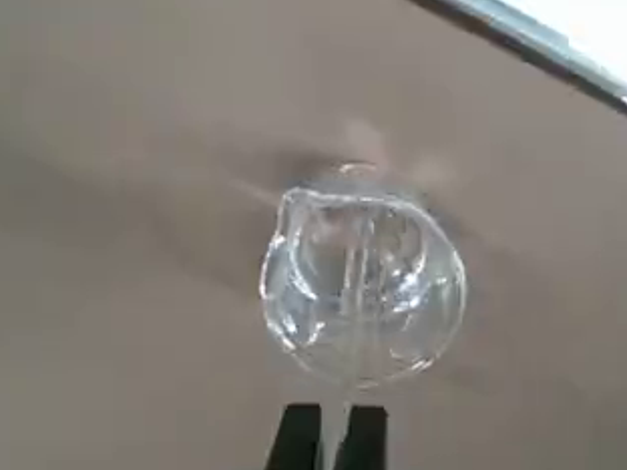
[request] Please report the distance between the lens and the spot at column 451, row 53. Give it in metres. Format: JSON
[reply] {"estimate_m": 0.275}
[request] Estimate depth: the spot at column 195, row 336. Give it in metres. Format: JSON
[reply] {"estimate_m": 0.306}
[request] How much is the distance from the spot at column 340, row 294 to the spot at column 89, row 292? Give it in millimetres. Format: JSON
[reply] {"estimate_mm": 96}
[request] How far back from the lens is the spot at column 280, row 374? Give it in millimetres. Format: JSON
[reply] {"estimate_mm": 309}
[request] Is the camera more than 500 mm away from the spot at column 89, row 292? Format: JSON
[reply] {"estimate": false}
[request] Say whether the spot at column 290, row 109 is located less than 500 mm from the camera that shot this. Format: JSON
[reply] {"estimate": true}
